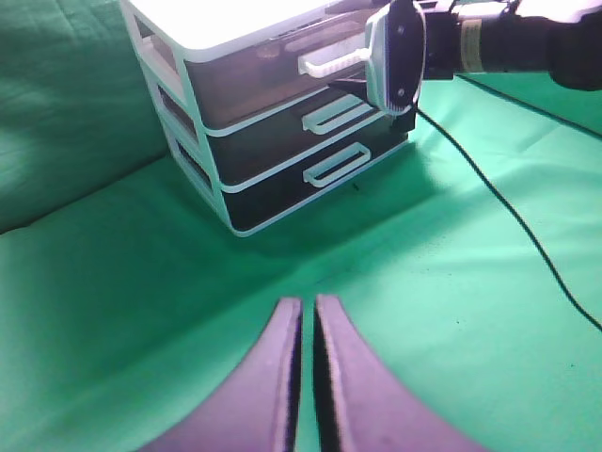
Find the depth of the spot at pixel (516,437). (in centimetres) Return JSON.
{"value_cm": 47.3}

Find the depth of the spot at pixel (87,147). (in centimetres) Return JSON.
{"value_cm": 71.6}

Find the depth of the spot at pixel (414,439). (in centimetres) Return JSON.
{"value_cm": 6.3}

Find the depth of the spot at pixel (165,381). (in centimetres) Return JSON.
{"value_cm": 53.4}

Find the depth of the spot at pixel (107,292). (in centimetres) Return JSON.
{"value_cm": 62.0}

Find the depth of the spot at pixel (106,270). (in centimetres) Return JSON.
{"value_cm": 64.4}

